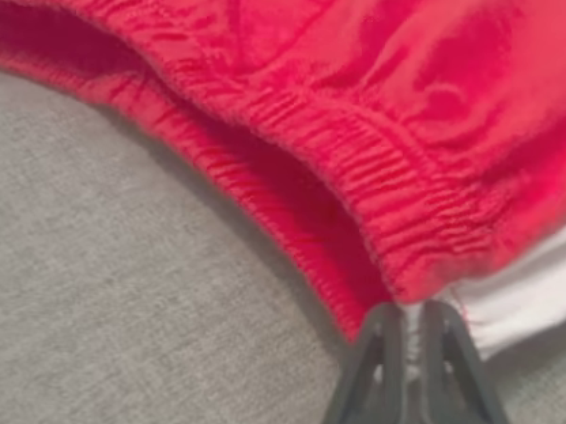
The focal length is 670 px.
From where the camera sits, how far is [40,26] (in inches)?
8.16

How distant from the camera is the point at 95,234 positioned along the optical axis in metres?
0.156

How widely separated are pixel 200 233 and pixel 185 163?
0.077 ft

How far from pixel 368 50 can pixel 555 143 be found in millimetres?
49

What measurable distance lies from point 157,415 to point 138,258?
0.038 m

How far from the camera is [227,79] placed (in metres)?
0.161

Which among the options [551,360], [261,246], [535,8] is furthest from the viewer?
[535,8]

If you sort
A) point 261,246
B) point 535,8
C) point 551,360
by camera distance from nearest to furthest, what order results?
1. point 551,360
2. point 261,246
3. point 535,8

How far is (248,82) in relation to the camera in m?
0.159

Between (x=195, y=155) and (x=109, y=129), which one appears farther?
(x=109, y=129)

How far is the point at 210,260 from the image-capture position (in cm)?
14.8

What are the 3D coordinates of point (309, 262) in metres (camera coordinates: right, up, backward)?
(0.005, -0.010, -0.135)

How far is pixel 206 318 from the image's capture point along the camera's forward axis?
13.8cm

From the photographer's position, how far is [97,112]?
18.8 centimetres

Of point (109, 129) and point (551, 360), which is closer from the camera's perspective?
point (551, 360)

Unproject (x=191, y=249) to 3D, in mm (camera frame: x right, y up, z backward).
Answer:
(-19, -8, -151)

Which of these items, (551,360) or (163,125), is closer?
(551,360)

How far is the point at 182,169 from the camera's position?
0.169m

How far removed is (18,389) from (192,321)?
32 mm

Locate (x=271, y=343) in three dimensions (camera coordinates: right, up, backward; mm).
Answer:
(-2, -26, -133)

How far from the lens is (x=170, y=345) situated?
0.134 meters

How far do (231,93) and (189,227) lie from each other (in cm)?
3.1
